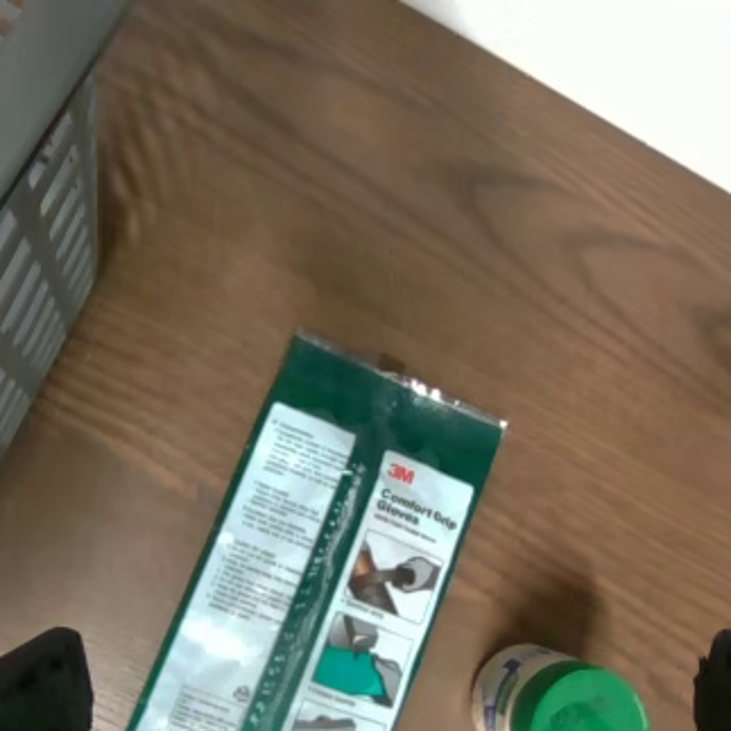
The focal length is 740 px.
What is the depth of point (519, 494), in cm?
45.9
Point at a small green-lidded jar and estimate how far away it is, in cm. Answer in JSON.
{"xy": [560, 716], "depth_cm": 35.8}
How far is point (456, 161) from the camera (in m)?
0.485
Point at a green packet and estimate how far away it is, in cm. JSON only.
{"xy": [288, 659], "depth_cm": 39.5}
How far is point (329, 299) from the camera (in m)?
0.448
